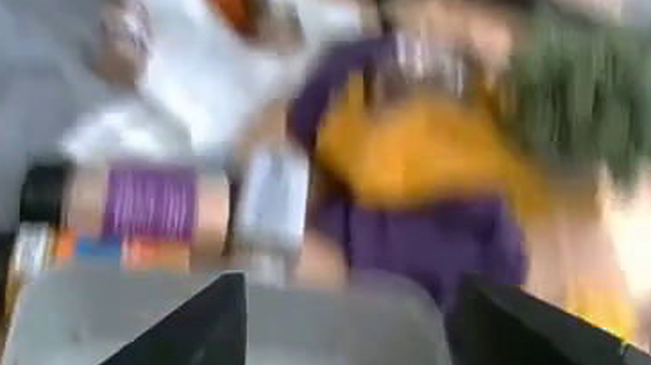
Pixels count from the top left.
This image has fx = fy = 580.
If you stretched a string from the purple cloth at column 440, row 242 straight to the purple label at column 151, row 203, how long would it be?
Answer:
Close to 19.9 cm.
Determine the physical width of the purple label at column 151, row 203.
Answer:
Probably around 4.8 cm.
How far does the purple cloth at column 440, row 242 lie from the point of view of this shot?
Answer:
I'd say 39.8 cm.
